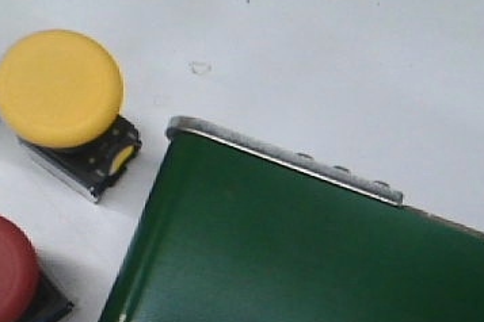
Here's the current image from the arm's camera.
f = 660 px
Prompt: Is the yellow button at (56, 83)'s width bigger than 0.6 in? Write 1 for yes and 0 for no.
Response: 1

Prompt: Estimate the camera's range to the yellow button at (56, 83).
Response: The yellow button at (56, 83) sits about 20.6 cm away.

